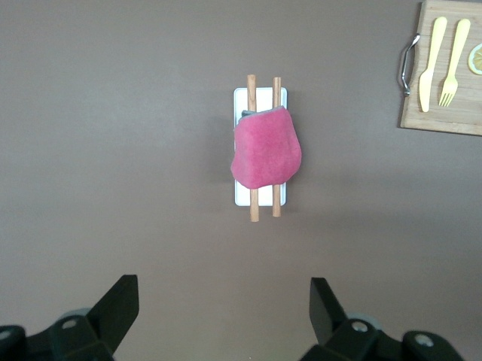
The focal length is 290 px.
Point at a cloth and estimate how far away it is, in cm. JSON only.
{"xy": [266, 159], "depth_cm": 48.7}
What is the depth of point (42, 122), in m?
0.614
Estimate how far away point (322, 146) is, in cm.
60.6
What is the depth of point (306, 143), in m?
0.606
